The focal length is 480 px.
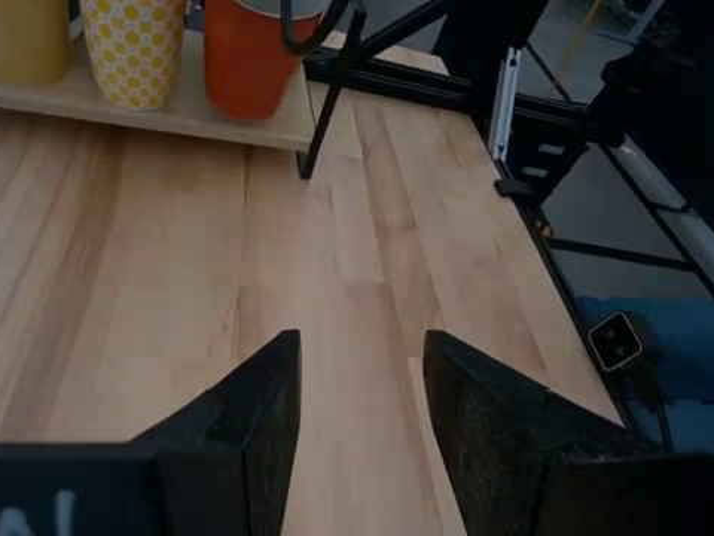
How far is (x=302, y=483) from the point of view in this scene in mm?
309

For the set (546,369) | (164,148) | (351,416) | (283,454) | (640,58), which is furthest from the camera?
(640,58)

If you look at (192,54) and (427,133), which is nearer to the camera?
(192,54)

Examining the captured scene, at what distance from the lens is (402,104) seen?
70.3 centimetres

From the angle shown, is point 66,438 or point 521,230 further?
point 521,230

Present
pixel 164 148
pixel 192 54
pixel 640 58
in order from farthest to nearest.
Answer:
1. pixel 640 58
2. pixel 192 54
3. pixel 164 148

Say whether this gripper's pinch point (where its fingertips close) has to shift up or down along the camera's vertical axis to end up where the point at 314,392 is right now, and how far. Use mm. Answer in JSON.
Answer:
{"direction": "down", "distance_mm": 72}

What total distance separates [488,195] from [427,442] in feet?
1.15

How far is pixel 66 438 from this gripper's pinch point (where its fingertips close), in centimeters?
26.2

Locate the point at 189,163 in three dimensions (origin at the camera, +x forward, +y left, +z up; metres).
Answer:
(0.478, 0.170, 0.106)

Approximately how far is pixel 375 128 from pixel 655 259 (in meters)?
2.08

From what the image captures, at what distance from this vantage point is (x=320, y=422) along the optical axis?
0.34 metres

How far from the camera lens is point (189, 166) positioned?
47.6 centimetres

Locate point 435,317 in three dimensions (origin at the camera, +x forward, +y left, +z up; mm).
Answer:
(445, -70, -46)

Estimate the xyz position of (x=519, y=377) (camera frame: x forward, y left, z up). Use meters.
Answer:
(0.082, -0.027, -0.018)

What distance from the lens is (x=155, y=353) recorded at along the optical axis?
0.33 metres

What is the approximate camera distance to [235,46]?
40.0 cm

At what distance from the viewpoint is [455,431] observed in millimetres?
89

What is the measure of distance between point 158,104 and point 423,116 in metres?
0.38

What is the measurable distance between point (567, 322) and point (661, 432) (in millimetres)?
125

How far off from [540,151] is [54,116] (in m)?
0.69

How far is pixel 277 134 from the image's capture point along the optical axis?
1.584 ft

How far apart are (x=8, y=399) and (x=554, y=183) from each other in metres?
0.82

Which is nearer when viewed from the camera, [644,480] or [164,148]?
[644,480]

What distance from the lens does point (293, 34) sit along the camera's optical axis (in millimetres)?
387

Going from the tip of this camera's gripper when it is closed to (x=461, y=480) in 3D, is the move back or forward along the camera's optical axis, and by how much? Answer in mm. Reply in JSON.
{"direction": "back", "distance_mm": 23}

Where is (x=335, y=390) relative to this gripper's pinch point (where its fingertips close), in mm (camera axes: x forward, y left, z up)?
(252, 20, -72)
